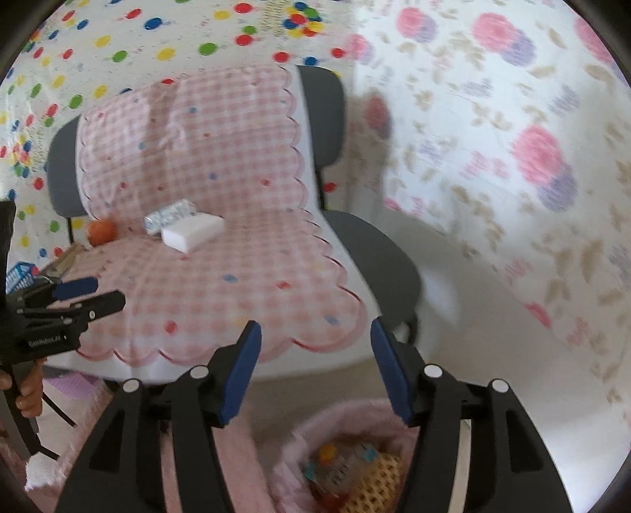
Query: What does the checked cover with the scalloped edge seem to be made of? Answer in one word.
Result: Fabric
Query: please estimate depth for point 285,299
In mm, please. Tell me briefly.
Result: Roughly 284 mm.
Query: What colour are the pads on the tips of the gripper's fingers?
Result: The pads on the fingertips are blue.
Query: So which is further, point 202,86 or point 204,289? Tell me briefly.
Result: My answer is point 202,86.
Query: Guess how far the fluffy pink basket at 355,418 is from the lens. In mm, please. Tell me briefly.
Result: It's roughly 365 mm from the lens.
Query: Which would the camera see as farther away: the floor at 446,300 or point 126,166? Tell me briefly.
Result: The floor at 446,300 is the farther one.
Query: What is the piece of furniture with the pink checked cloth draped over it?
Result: It is a chair.
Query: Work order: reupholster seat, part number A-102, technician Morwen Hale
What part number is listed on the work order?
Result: A-102
